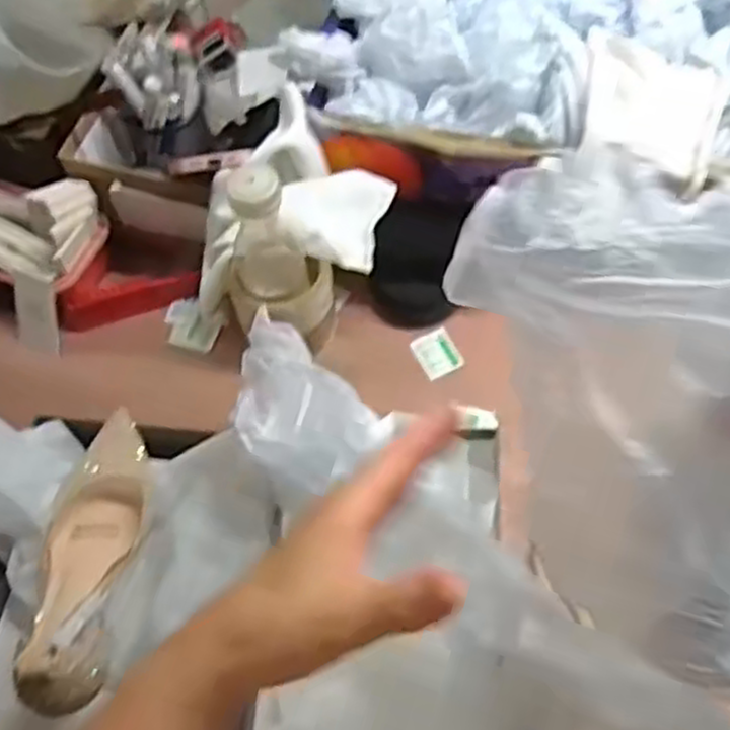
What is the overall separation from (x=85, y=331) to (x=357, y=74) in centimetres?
34.2

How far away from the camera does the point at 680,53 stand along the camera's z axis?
0.67 m

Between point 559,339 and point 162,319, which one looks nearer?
point 559,339

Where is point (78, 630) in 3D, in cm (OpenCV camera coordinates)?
(-18.1, 16.9, 49.0)

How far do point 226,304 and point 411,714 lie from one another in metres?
0.38

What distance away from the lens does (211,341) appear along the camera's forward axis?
72.4 centimetres

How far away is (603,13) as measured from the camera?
693 millimetres

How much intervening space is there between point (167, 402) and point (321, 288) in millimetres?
174

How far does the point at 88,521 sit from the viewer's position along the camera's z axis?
0.60m

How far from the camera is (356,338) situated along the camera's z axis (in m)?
0.72

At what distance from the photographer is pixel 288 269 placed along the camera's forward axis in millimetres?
688

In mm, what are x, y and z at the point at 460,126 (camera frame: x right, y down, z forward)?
(82, -202, 675)

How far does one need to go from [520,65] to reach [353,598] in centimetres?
48.6

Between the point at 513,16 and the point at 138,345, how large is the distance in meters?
0.45

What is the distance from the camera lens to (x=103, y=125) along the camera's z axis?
77.1cm

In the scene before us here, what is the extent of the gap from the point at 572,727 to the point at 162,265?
1.800 feet

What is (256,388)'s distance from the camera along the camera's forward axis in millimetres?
558

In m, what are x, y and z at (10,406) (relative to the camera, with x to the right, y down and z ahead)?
(-0.312, 0.037, 0.690)

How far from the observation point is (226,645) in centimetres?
30.1
